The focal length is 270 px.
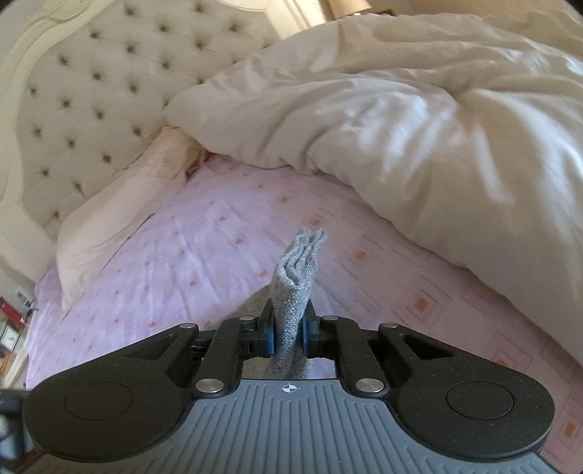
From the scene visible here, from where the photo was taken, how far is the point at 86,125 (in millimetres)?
771

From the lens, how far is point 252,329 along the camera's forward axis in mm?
96

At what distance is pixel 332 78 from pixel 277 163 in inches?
7.50

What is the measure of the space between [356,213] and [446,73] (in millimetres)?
254

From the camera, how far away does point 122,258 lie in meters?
0.589

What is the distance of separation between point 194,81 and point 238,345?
109.7 centimetres

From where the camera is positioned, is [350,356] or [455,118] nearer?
[350,356]

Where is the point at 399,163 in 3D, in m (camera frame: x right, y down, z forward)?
(0.112, -0.081, 0.248)

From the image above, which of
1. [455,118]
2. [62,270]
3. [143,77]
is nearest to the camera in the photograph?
[455,118]

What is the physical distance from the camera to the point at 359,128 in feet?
1.005

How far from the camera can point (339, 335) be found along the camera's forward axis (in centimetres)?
8.4

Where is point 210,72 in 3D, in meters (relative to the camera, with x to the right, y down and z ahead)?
(-0.301, -0.675, 0.891)

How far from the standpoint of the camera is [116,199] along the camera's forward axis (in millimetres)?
662

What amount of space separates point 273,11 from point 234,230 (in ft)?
3.869

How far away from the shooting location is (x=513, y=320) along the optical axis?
152 millimetres

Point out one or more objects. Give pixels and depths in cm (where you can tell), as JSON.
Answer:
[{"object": "tufted headboard", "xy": [84, 98], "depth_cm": 71.7}, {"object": "sheet", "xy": [204, 248], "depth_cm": 41.6}, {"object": "pants", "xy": [297, 288]}, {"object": "bulky white duvet", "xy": [419, 139], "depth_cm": 24.8}]

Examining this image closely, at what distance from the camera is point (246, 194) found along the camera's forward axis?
1.539 ft

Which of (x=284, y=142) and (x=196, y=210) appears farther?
(x=196, y=210)
